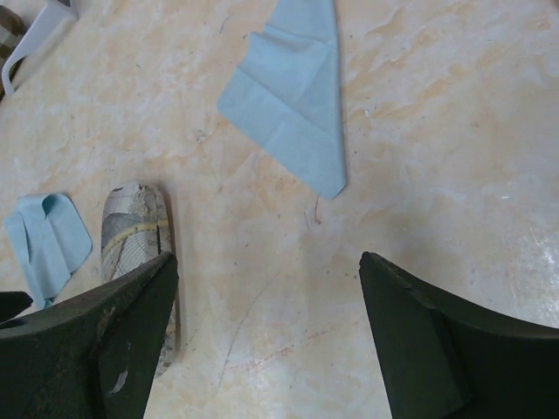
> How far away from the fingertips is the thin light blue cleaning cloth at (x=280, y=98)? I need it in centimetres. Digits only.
15.1
